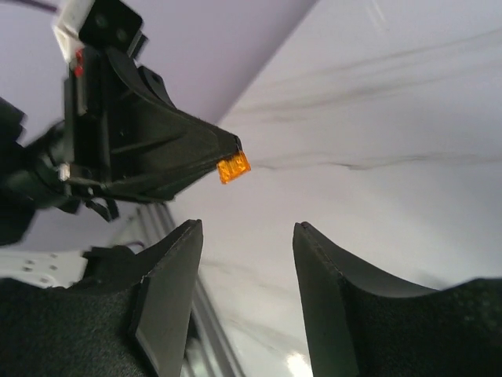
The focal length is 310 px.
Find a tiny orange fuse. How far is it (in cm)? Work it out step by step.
Location: (230, 169)
Edges: (220, 174), (246, 160)
Size in pixels = sqrt((246 - 220)^2 + (174 - 160)^2) = 30 px
Real size ≈ 1.7 cm
Depth = focal length * real size / size in pixels = 310 * 1.7 / 30 = 17.6 cm
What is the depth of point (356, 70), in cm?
49.2
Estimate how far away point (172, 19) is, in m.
0.627
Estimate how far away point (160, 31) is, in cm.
62.8
